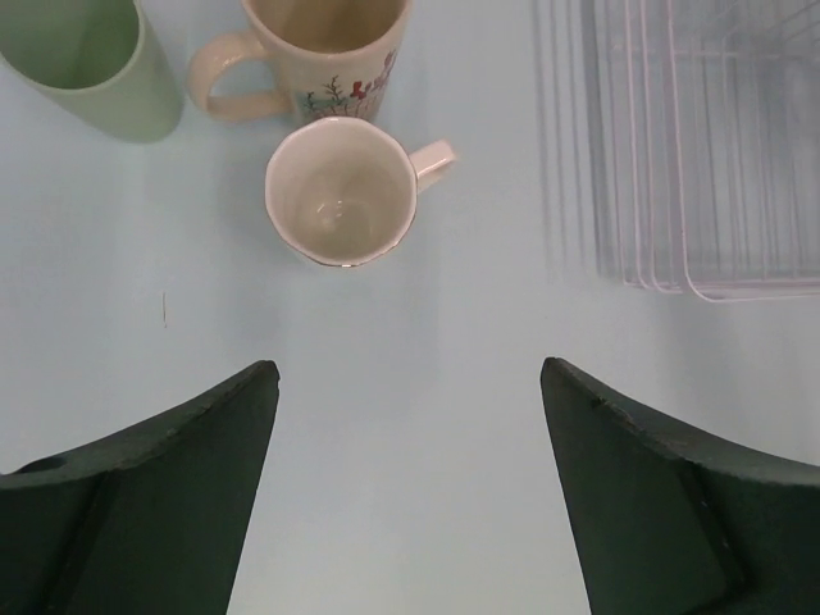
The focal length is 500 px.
Splitting the image down the middle and listing items per half, on which half's list, left or right, does the pale green cup at pixel [92, 54] appear?
A) left
B) right

A

From the wrist camera's view, on which side of the gripper, right or left, could another object sit without sharing the pale green cup at pixel [92, 54]'s side?
A) right
B) left

A

